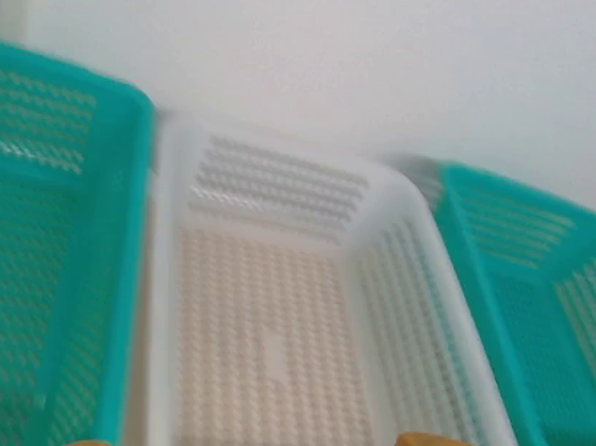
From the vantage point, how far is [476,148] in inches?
27.05

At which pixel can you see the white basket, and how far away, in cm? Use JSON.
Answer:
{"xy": [167, 390], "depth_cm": 31.3}

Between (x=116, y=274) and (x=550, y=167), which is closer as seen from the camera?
(x=116, y=274)

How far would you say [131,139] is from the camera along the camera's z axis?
462 millimetres

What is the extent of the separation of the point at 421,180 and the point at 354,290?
0.661ft

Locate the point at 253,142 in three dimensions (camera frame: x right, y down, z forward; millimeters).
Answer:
(-42, -73, 520)

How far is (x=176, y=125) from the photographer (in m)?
0.48

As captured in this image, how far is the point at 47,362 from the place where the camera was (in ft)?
1.27

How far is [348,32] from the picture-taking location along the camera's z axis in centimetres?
56.0

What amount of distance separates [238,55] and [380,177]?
186 millimetres

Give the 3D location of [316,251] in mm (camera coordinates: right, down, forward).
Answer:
(19, 30, 597)

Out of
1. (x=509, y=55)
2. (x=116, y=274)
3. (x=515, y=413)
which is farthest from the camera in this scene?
(x=509, y=55)

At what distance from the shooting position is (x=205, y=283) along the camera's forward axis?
1.650 feet

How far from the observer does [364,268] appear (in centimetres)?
58.0

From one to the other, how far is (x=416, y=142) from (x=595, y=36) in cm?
19.7

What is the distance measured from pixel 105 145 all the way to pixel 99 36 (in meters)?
0.12

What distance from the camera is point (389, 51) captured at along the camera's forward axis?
1.900ft

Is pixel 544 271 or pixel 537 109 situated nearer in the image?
pixel 537 109
